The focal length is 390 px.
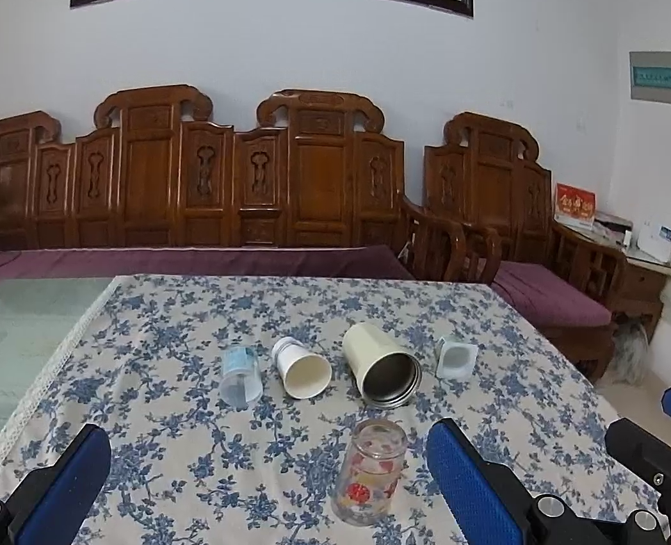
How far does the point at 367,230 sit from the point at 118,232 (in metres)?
1.04

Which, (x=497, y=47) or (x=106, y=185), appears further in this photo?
(x=497, y=47)

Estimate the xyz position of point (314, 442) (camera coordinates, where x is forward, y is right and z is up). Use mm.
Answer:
(461, -22, -212)

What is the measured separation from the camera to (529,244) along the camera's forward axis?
5.766 ft

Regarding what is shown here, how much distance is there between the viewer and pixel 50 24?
1.20 m

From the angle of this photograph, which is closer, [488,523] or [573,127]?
[488,523]

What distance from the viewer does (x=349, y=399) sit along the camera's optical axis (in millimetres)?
550

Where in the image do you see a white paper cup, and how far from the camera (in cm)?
(301,367), 53.0 cm

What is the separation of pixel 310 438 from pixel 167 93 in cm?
149.8

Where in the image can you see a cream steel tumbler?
(381, 364)

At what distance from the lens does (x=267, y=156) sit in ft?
5.06

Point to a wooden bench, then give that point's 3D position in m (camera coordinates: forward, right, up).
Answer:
(207, 186), at (1.515, -0.510, 0.358)

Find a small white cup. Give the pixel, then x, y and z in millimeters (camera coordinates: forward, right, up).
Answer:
(454, 358), at (622, 201, -136)

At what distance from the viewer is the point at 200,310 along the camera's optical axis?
75.2 cm

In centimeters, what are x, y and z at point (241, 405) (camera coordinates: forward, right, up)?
(50.9, -12.7, -18.3)

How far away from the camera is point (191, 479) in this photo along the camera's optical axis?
0.37m

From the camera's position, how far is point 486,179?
170.6 cm

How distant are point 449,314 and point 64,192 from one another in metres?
1.59

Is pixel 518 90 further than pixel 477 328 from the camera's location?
Yes

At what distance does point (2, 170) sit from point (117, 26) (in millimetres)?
863

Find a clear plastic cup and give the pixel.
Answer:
(242, 377)

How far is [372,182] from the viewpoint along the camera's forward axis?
1625 millimetres
